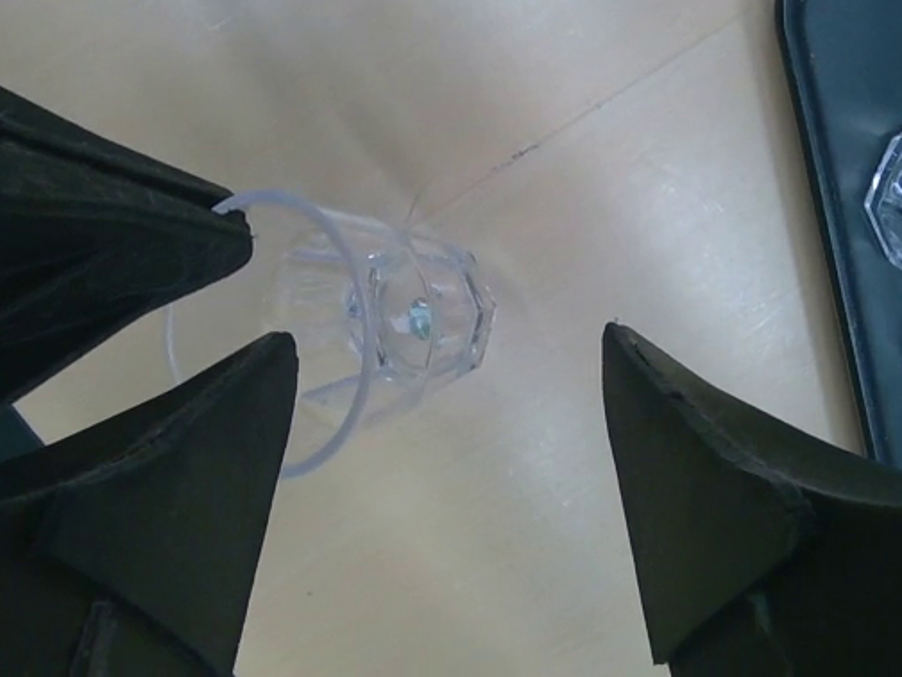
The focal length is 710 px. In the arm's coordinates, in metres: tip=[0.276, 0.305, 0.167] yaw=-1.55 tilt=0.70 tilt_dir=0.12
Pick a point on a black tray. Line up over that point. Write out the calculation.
Black tray: at (881, 58)
Going straight down, the gripper lands at: (488, 237)
Gap right in the picture ~ 0.145 m
Gap up in the picture ~ 0.067 m
Picture right, in the arm's axes = (cos(yaw), sin(yaw)) = (cos(-1.55), sin(-1.55)) = (0.021, -1.000)
Picture up, in the arm's axes = (-sin(yaw), cos(yaw)) = (1.000, 0.021)
Move = gap right * picture right + gap up * picture up = 0.145 * (0.021, -1.000) + 0.067 * (1.000, 0.021) = (0.070, -0.144) m
Goal = tip + move = (0.276, 0.305) + (0.070, -0.144) = (0.346, 0.161) m
Distance to move = sqrt(0.070**2 + (-0.144)**2) = 0.160 m
Lined up before the move (within 0.02 m)? 0.160 >= 0.02, so no
